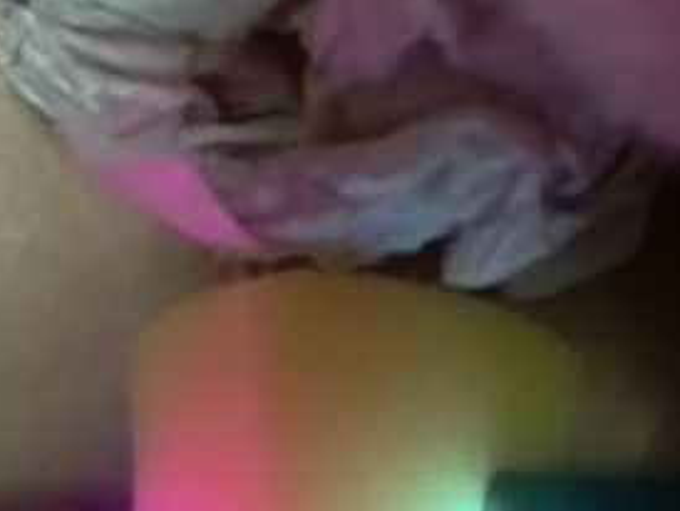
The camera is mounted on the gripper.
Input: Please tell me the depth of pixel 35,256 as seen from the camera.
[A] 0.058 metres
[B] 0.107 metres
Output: A
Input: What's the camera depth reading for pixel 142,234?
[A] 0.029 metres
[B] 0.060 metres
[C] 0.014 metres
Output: B
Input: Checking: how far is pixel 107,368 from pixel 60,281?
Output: 0.007 metres
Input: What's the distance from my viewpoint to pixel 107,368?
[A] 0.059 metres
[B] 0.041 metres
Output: A
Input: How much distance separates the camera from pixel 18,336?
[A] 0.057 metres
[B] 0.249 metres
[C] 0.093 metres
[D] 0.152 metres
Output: A
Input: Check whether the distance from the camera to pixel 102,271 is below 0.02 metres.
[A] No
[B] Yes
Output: A
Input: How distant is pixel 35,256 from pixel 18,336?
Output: 0.006 metres
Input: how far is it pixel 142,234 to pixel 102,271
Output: 0.004 metres
